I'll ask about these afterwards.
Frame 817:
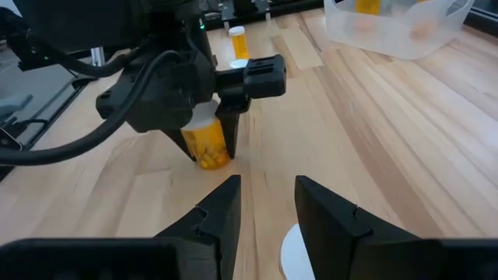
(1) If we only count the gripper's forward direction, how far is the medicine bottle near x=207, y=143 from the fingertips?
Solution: 0.135 m
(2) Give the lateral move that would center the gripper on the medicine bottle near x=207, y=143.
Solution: left by 0.051 m
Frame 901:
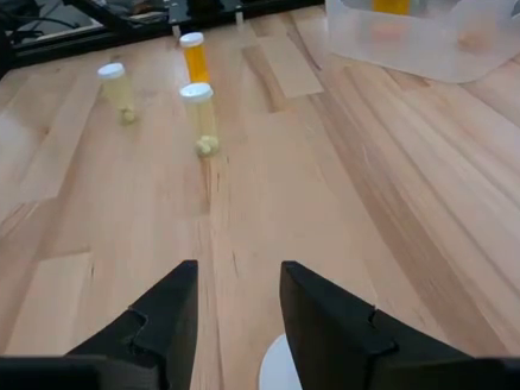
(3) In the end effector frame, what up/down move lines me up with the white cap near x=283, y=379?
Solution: down by 0.091 m
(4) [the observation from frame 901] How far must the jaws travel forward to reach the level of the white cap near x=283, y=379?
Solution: 0.053 m
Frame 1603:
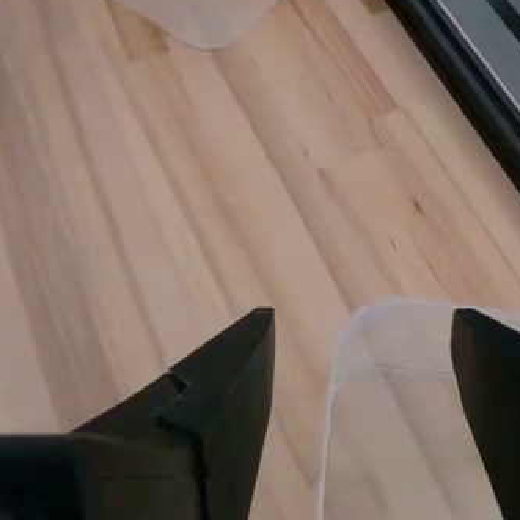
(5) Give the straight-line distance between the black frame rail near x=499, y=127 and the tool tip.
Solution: 0.234 m
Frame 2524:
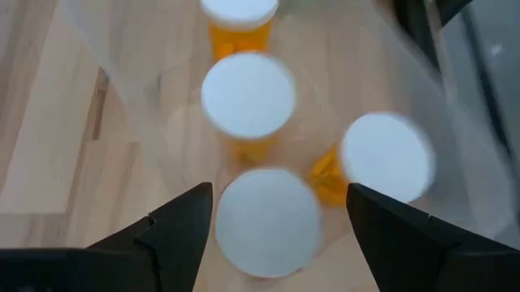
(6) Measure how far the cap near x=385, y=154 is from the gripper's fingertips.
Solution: 0.052 m
